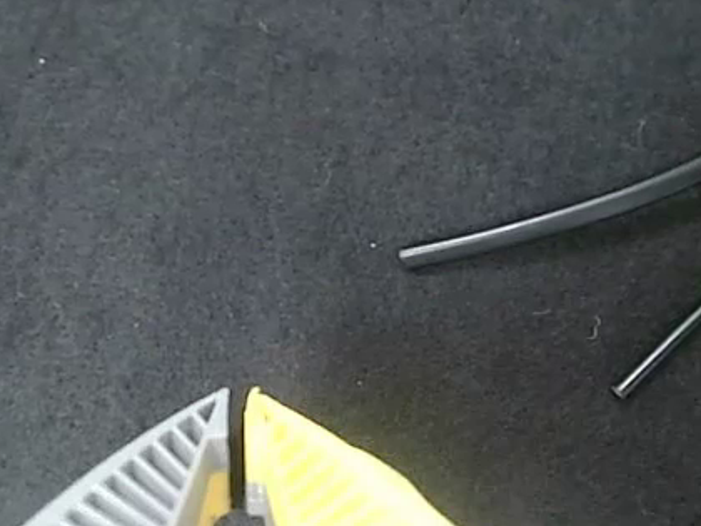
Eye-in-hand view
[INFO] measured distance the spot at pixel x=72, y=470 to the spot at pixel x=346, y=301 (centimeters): 6.6
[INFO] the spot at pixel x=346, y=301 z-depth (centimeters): 15.1
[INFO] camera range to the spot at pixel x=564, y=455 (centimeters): 15.3
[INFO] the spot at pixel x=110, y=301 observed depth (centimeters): 15.0
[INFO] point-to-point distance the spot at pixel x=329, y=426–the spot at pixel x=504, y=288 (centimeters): 4.4
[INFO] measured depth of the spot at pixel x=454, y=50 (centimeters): 15.1
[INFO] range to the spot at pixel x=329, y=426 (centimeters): 15.2
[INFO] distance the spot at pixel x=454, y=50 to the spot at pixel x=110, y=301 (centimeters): 8.4
